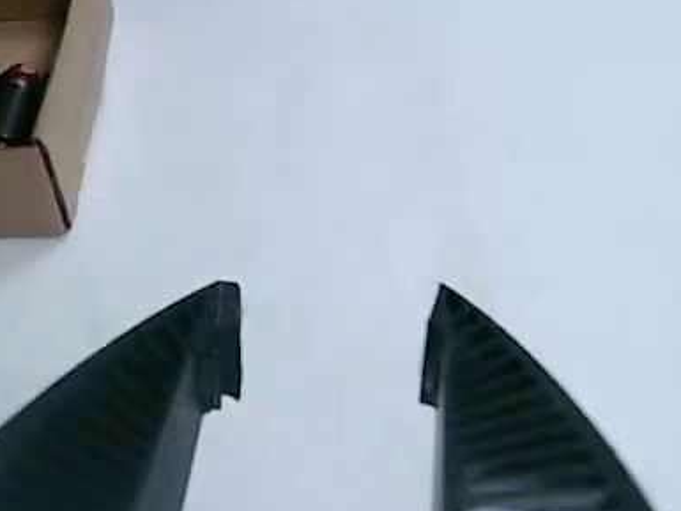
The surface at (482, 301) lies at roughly 29.8 cm from the camera.
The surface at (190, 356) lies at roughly 11.5 cm from the camera.
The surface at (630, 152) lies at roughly 34.8 cm from the camera.
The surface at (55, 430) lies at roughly 9.8 cm from the camera.
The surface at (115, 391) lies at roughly 10.6 cm from the camera.
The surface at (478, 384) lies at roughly 10.9 cm from the camera.
